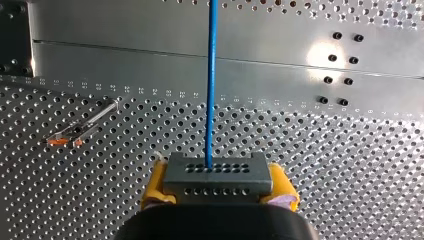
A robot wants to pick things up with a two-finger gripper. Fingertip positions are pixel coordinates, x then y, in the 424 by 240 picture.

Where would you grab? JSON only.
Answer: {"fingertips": [[47, 133], [104, 130]]}

